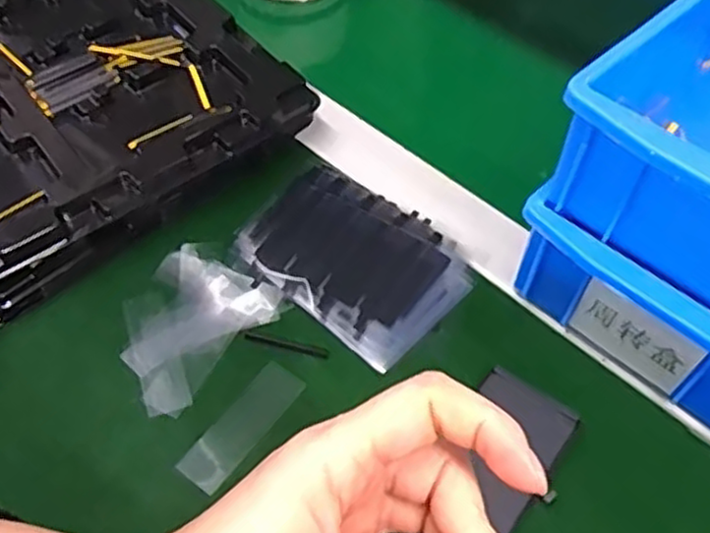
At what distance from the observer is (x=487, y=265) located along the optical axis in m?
0.385

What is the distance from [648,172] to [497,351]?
4.59 inches

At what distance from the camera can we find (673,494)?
32.3cm

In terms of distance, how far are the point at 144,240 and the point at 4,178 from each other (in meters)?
0.085

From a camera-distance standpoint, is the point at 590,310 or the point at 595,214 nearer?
the point at 595,214

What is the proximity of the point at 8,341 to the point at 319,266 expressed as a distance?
159mm

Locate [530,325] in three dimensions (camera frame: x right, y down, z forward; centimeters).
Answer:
(8.6, 3.0, 37.2)

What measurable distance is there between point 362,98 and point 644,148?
388 mm

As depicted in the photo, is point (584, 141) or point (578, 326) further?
point (578, 326)

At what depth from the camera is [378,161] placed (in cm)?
43.0

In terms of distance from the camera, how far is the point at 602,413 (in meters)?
0.345

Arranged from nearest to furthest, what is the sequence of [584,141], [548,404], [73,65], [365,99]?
[584,141], [548,404], [73,65], [365,99]

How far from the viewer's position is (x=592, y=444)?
335 mm

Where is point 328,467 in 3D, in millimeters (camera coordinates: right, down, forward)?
(-8, 57, 205)

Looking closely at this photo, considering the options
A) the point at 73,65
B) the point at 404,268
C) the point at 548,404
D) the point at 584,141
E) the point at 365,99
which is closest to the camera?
the point at 584,141

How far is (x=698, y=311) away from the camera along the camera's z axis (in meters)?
0.305

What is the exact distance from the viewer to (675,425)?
34.4 cm

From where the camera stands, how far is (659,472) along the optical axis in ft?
1.080

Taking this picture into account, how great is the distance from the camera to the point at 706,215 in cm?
27.8

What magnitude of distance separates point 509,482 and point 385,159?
0.254 meters

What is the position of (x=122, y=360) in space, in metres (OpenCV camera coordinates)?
(-0.111, 0.045, 0.339)

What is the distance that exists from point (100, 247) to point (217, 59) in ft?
0.457
